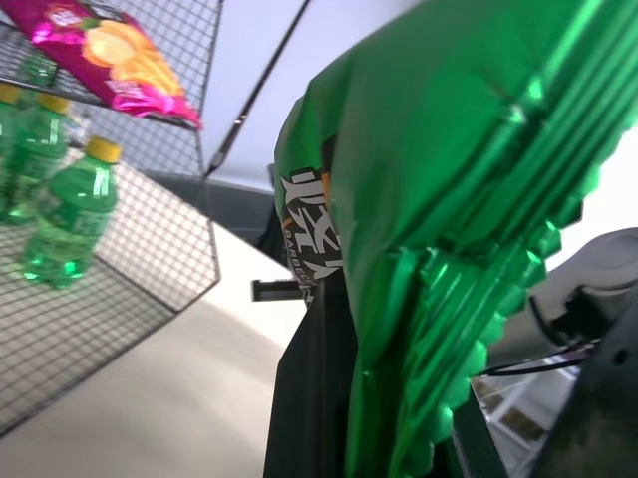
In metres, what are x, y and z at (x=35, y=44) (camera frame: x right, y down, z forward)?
(-0.207, -0.146, 0.280)

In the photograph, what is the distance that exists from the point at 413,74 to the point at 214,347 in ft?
1.439

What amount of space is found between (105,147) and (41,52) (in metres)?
0.091

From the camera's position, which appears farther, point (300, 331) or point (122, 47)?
point (122, 47)

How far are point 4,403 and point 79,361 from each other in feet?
0.216

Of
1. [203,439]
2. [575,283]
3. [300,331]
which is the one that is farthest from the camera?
[203,439]

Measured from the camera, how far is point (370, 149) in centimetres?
6.9

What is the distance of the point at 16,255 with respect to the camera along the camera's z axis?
397mm

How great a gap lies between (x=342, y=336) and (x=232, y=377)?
1.275 ft

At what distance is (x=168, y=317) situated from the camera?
0.450 metres

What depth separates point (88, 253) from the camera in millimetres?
390

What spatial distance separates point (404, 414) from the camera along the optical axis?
2.35 inches

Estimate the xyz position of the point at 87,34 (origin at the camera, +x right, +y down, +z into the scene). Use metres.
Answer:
(-0.182, -0.165, 0.302)

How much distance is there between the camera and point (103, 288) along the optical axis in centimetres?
43.1

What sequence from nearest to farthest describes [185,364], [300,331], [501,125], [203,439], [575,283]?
[501,125] → [300,331] → [575,283] → [203,439] → [185,364]

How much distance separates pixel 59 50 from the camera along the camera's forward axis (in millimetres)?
284

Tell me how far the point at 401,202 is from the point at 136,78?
12.85 inches

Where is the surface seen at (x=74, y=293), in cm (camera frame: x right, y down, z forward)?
(-25.2, 5.1, 39.8)

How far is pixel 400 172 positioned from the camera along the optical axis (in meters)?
0.062

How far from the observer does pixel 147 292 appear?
46.5cm

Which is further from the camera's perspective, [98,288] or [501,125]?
[98,288]

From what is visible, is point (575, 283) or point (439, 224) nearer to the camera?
point (439, 224)

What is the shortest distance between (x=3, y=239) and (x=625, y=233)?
562 mm
